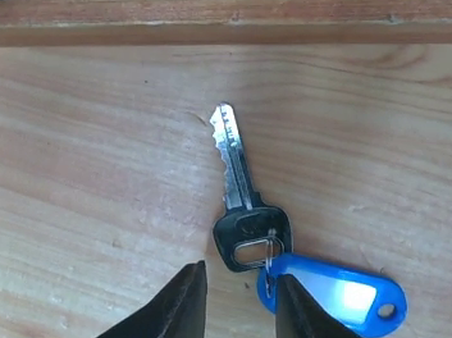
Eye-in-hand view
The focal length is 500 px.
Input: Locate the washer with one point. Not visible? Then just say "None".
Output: None
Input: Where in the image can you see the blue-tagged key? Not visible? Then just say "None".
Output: (250, 243)
